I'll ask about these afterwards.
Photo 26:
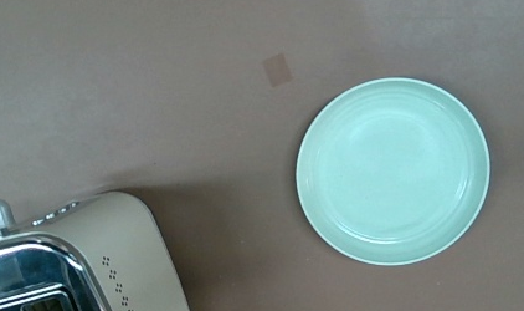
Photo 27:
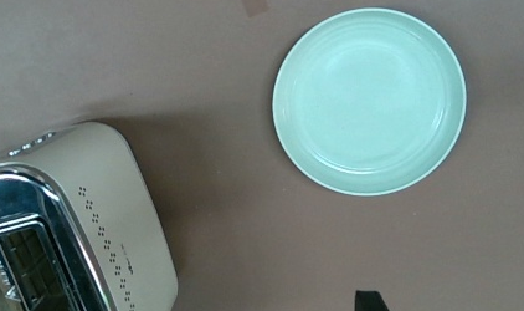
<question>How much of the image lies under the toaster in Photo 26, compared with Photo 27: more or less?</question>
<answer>less</answer>
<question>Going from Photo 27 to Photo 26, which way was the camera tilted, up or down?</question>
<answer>up</answer>
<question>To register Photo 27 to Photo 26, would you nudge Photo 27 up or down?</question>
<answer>down</answer>
